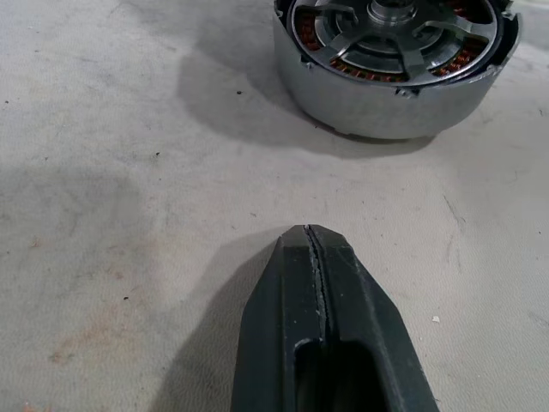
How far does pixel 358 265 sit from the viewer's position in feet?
0.24

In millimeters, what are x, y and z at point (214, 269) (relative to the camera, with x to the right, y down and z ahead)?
(-19, 19, 100)

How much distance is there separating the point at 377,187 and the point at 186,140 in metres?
0.07

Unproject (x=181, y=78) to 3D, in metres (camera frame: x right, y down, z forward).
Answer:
(-0.036, -0.049, 0.129)

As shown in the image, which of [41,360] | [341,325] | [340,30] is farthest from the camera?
[340,30]

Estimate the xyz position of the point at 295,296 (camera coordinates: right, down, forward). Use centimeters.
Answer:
(0.4, 1.8, 6.6)

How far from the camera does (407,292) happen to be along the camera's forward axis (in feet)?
0.34

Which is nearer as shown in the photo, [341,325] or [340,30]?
[341,325]

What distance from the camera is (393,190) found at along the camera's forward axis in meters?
0.11

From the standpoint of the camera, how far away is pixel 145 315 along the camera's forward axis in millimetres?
90

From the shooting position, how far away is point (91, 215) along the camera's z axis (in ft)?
0.35

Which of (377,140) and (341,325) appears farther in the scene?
(377,140)

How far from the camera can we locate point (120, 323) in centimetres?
8.9

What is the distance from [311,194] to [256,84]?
48mm

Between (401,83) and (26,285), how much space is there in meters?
0.12

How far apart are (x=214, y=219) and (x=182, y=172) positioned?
0.02m

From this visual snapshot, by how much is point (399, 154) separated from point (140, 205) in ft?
0.29

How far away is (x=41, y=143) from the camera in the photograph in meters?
0.12

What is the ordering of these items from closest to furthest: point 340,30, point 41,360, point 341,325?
point 341,325, point 41,360, point 340,30

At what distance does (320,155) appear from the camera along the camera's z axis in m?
0.12

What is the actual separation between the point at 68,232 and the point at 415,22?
131mm

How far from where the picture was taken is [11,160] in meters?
0.11

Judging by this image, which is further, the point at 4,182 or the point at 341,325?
the point at 4,182
